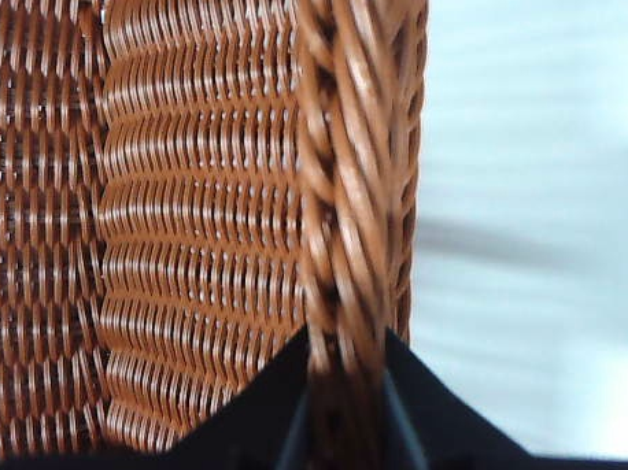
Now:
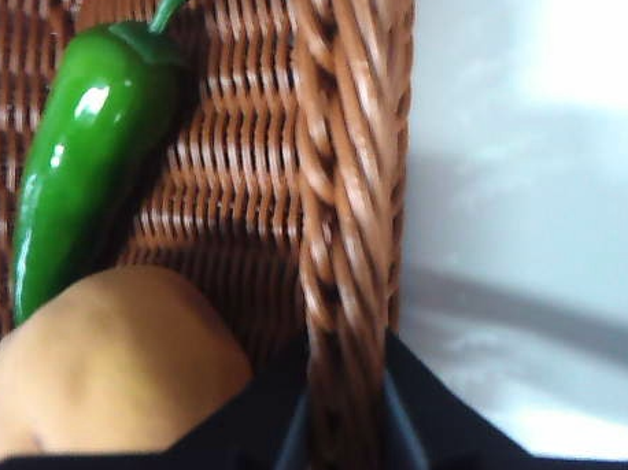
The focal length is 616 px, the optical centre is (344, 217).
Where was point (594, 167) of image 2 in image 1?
[489, 192]
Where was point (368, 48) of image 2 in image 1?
moved
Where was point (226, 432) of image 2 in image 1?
on the gripper
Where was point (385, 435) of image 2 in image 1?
on the gripper
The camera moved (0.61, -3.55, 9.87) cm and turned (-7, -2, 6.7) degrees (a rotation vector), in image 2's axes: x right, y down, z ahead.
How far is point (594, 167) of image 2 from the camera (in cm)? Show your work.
Same point in image 1: (489, 192)
Lens distortion: small
Corrected for the turn = (489, 192) rotated by (7, 2, -6.7) degrees = (506, 97)
Disparity in x = 506 - 594 = -88 px
Pixels from centre = 506 - 344 = 162 px
Depth = (focal length * move right - pixels from centre * move ahead) / disparity = (616 * 0.61 - 162 * 9.87) / (-88) = (375.76 - 1598.94) / (-88) = -1223.18 / (-88) = 13.9 cm
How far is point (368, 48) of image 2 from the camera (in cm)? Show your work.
Same point in image 1: it moved, so can't triangulate
Depth by eye ~ 10.0 cm
